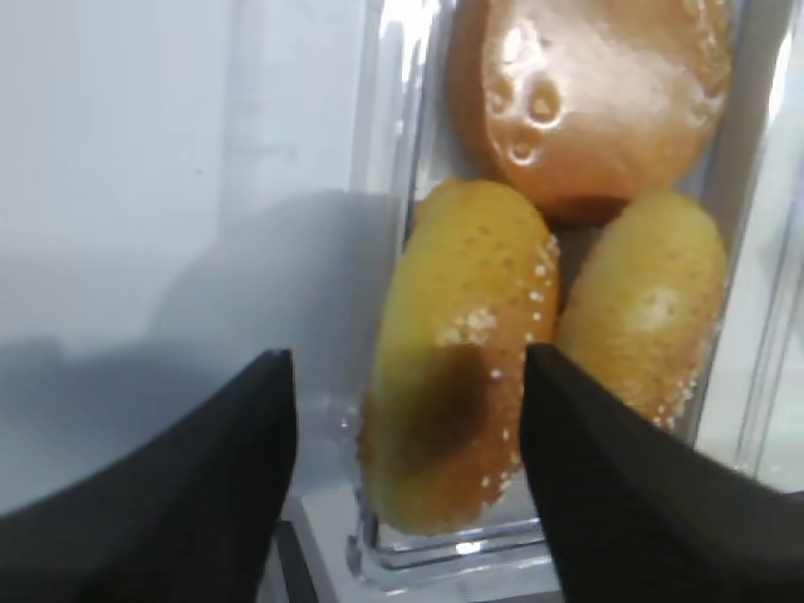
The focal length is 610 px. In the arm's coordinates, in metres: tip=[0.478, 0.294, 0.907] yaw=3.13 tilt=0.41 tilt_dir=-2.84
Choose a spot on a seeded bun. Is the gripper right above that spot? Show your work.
Seeded bun: pixel (472, 294)
Where the gripper would land: (402, 408)
Gap right in the picture ≈ 0.016 m
Gap up in the picture ≈ 0.021 m
Picture right, in the arm's axes = (cos(yaw), sin(yaw)) = (cos(3.13), sin(3.13)) = (-1.000, 0.012)
Picture up, in the arm's axes = (-sin(yaw), cos(yaw)) = (-0.012, -1.000)
Move = gap right × picture right + gap up × picture up = 0.016 × (-1.000, 0.012) + 0.021 × (-0.012, -1.000) = (-0.016, -0.021) m
Target = tip + move = (0.478, 0.294) + (-0.016, -0.021) = (0.462, 0.273) m
Length of the move = √((-0.016)² + (-0.021)²) = 0.026 m
Lined up (within 0.02 m)? 0.026 ≥ 0.02, so no
